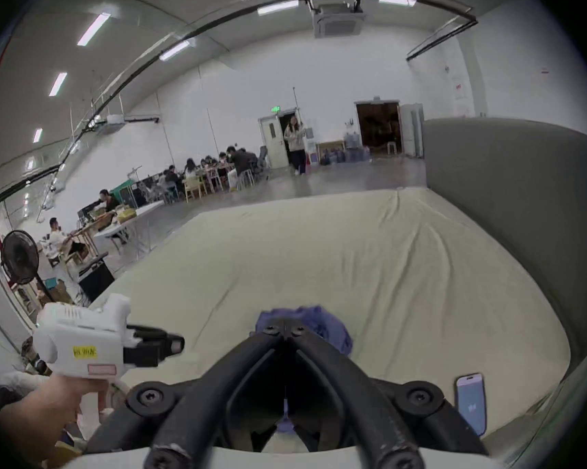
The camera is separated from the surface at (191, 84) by 5.6 m.
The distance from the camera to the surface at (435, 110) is 4.9 m.
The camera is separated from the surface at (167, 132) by 6.6 m.
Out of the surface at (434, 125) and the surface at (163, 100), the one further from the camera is the surface at (163, 100).
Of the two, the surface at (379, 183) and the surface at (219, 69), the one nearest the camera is the surface at (379, 183).
